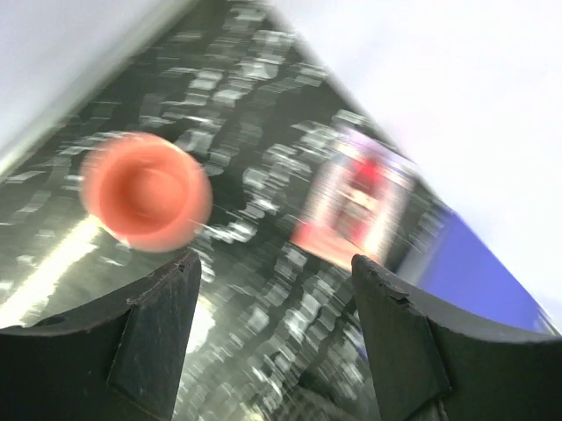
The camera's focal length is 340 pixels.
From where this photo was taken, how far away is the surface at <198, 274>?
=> approx. 14.2 cm
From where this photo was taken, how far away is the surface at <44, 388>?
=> approx. 5.4 cm
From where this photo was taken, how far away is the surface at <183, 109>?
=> approx. 43.7 cm
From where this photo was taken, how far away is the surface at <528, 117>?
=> approx. 35.3 cm
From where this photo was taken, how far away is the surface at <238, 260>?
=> approx. 46.3 cm
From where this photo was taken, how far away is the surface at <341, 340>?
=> approx. 51.7 cm
